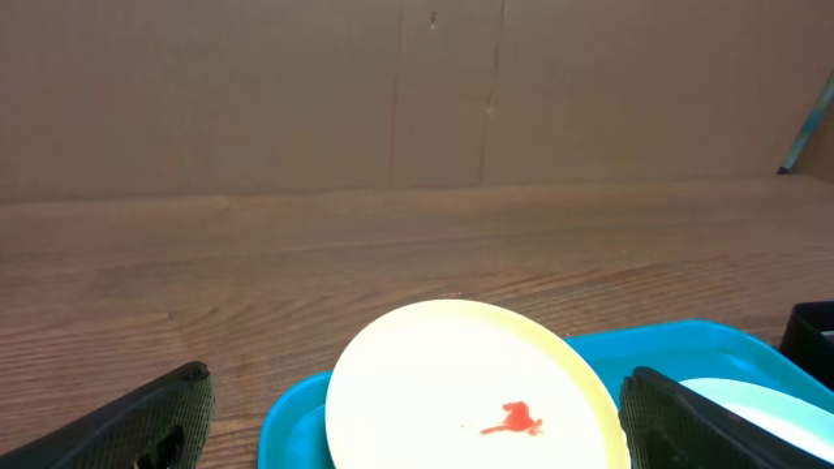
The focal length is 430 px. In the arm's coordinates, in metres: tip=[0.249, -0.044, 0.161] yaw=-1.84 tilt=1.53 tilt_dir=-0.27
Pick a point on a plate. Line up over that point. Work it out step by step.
Plate: at (464, 391)
Where the gripper would land: below the picture
Offset right in the picture ≈ 0.047 m
Offset up in the picture ≈ 0.143 m
Picture right, in the arm's axes = (cos(yaw), sin(yaw)) = (cos(-1.84), sin(-1.84)) = (-0.266, -0.964)
Picture up, in the arm's axes = (-sin(yaw), cos(yaw)) = (0.964, -0.266)
Move = offset right * picture right + offset up * picture up = 0.047 * (-0.266, -0.964) + 0.143 * (0.964, -0.266) = (0.125, -0.083) m
New position = tip + move = (0.249, -0.044) + (0.125, -0.083) = (0.374, -0.127) m
Length of the move = sqrt(0.125^2 + (-0.083)^2) = 0.150 m
Lined up before moving (within 0.02 m)? 0.150 >= 0.02, so no
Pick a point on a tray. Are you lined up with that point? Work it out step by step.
Tray: at (691, 349)
Where the gripper would land: below the picture
Offset right in the picture ≈ 0.256 m
Offset up in the picture ≈ 0.212 m
Picture right, in the arm's axes = (cos(yaw), sin(yaw)) = (cos(-1.84), sin(-1.84)) = (-0.266, -0.964)
Picture up, in the arm's axes = (-sin(yaw), cos(yaw)) = (0.964, -0.266)
Move = offset right * picture right + offset up * picture up = 0.256 * (-0.266, -0.964) + 0.212 * (0.964, -0.266) = (0.136, -0.303) m
New position = tip + move = (0.249, -0.044) + (0.136, -0.303) = (0.385, -0.347) m
Length of the move = sqrt(0.136^2 + (-0.303)^2) = 0.332 m
Lined up (within 0.02 m)? 0.332 >= 0.02, so no
